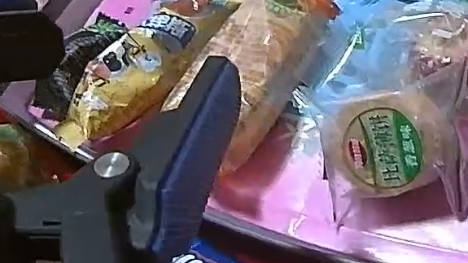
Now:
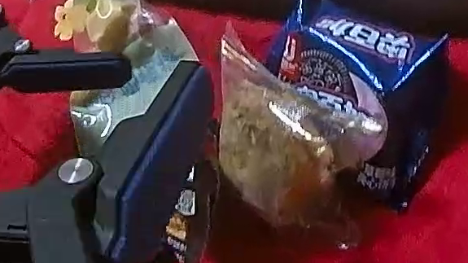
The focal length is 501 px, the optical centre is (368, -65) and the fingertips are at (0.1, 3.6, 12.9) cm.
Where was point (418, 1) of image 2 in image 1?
[280, 242]
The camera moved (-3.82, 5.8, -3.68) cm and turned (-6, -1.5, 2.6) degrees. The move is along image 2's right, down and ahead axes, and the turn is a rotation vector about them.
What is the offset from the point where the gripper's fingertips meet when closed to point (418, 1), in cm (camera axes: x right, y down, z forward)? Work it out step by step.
Match in image 1: (280, 242)
Lens distortion: too large to triangulate
Depth by eye ≈ 17.2 cm
Right of the camera = (x − centre x) × depth / focal length = (418 − 368) × 17.2 / 501 = 1.7 cm
Down from the camera = (y − centre y) × depth / focal length = (1 − (-65)) × 17.2 / 501 = 2.3 cm
Offset = (right, down, depth) − fingertips = (1.7, 2.3, 17.2) − (0.1, 3.6, 12.9) = (1.6, -1.3, 4.3) cm
Would the fingertips close on that exact spot? no
